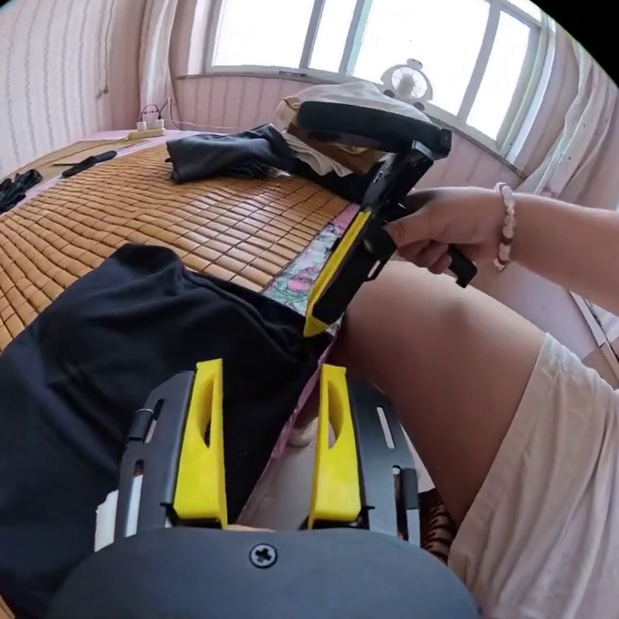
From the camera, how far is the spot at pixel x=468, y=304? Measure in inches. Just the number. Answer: 9.4
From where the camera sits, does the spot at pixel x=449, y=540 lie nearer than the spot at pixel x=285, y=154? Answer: yes
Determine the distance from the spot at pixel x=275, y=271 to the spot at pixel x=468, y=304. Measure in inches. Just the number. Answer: 9.5
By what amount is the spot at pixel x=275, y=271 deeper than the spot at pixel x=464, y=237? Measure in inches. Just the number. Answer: 6.2
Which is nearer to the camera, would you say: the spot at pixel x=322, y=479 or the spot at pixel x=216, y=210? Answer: spot at pixel x=322, y=479
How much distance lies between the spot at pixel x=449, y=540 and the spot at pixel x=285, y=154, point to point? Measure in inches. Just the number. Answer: 32.6
